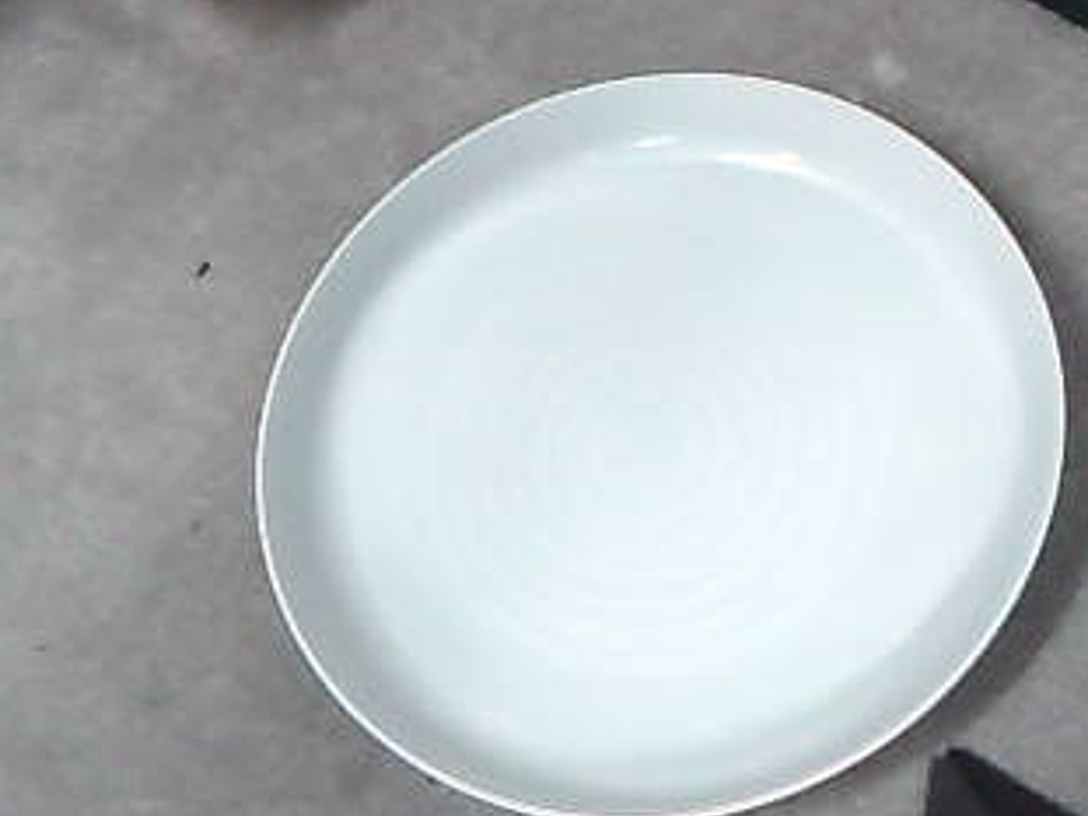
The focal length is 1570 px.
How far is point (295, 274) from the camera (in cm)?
43.2
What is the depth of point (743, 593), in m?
0.352
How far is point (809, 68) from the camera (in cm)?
40.4
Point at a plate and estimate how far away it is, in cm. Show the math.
Pixel: (662, 450)
Edge pixels: (375, 736), (944, 166)
Size in pixels = √((944 − 375)² + (736 − 166)²) = 805 px
Real size ≈ 18.4 cm
Depth = focal length × real size / size in pixels = 1570 × 18.4 / 805 = 35.9 cm
